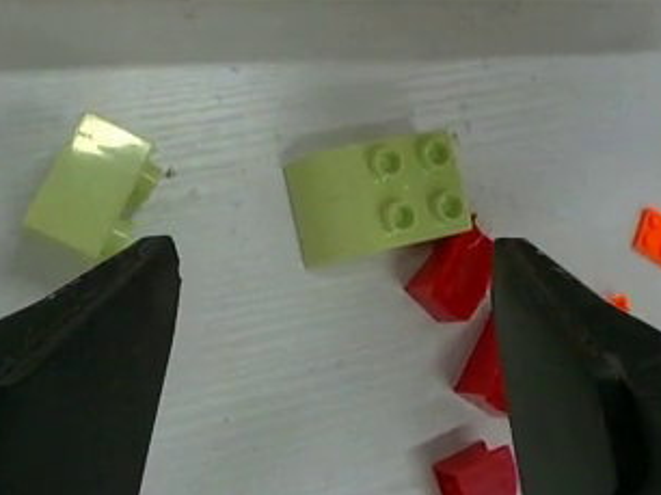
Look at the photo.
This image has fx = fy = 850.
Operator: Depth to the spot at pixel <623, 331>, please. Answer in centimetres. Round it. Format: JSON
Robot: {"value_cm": 10}
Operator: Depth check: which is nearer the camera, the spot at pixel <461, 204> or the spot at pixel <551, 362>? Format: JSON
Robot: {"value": "spot at pixel <551, 362>"}
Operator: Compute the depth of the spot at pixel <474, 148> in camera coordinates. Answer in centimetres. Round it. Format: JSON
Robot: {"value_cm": 28}
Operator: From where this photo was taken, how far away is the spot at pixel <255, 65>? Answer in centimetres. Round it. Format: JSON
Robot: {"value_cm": 26}
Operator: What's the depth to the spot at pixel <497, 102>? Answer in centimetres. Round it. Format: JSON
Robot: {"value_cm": 28}
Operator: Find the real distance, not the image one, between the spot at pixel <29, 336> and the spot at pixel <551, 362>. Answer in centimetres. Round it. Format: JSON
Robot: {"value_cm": 6}
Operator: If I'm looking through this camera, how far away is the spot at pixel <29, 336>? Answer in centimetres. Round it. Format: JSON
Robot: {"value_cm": 10}
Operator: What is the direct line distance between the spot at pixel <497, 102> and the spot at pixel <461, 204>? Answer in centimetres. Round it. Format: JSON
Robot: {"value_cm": 5}
